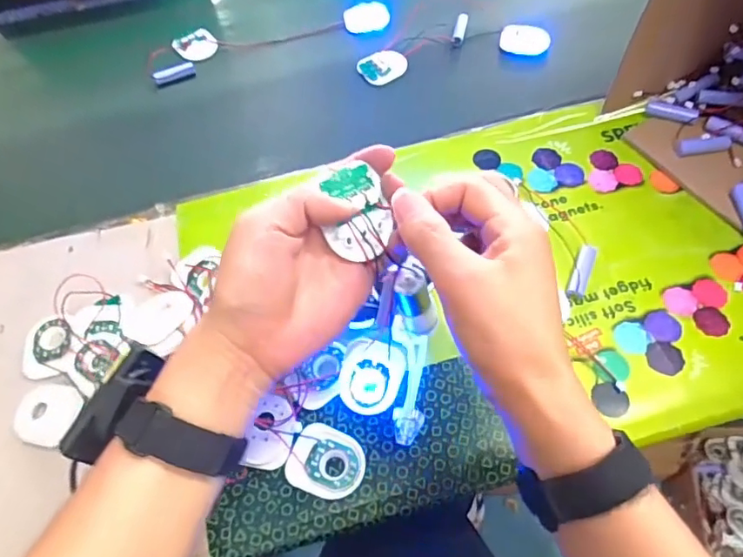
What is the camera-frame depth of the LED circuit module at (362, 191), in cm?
31.8
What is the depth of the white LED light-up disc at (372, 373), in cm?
41.8
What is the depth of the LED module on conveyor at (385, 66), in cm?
64.3
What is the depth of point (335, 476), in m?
0.394
